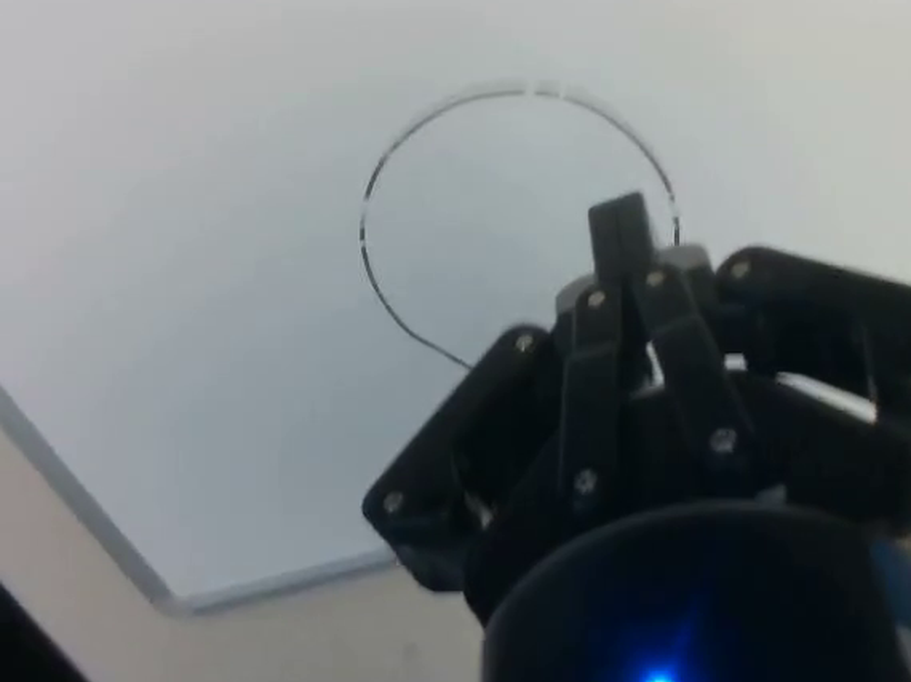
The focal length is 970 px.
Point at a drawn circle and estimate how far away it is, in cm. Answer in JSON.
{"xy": [499, 154], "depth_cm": 44.3}
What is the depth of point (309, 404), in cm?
53.1
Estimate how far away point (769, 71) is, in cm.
42.0
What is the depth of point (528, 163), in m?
0.446
